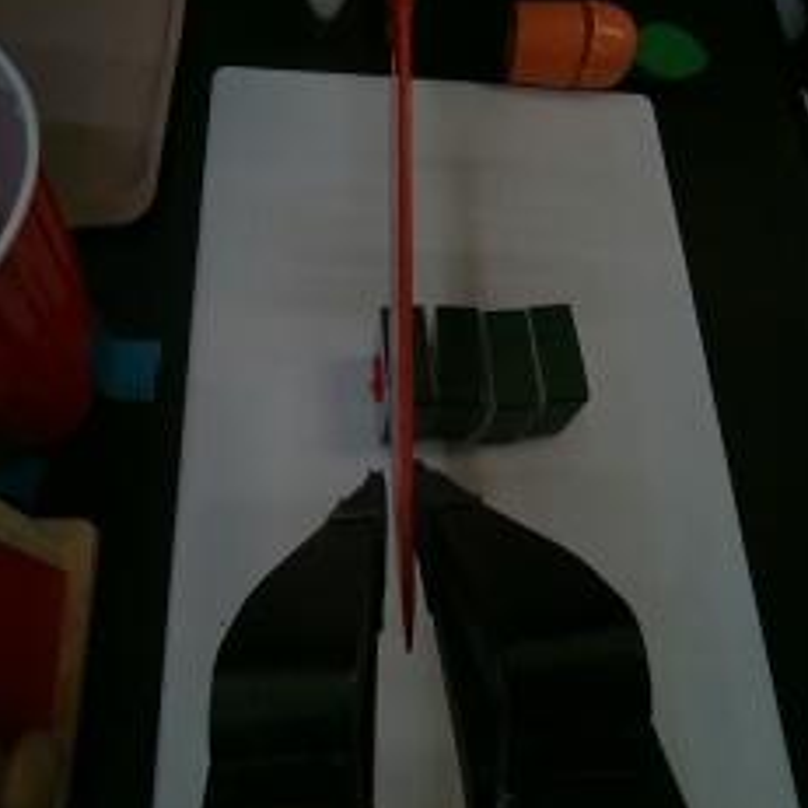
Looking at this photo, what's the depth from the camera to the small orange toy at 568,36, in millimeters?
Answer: In this image, the depth of the small orange toy at 568,36 is roughly 313 millimeters.
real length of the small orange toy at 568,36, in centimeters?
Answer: In real life, the small orange toy at 568,36 is about 8 centimeters long.
